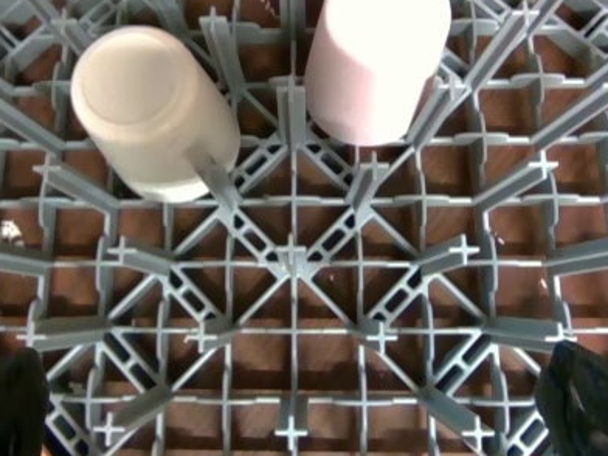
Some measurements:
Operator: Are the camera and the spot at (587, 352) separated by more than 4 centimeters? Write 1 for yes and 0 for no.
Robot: 1
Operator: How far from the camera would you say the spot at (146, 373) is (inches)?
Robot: 11.4
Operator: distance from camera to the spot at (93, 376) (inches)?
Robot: 11.2
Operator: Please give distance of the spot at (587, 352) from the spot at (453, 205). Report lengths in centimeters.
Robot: 22.7
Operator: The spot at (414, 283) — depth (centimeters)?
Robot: 29.7
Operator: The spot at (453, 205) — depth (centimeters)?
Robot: 31.0
